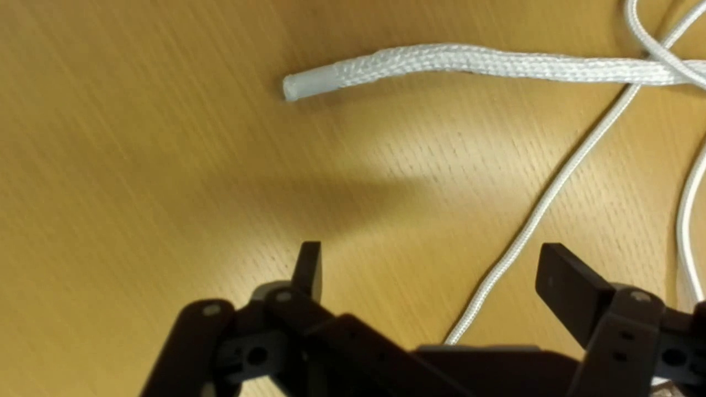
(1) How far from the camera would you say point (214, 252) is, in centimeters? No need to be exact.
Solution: The depth is 23 cm.
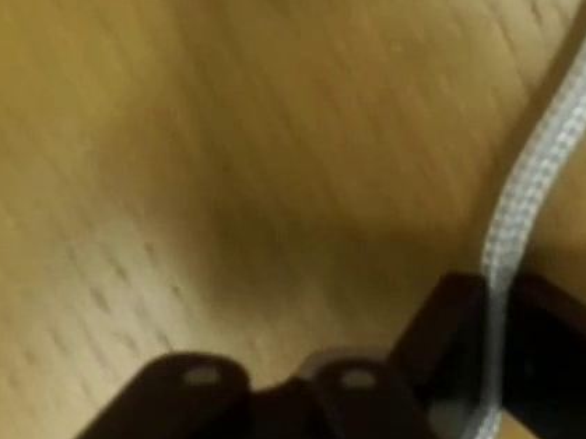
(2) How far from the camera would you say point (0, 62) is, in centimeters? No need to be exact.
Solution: The depth is 15 cm.
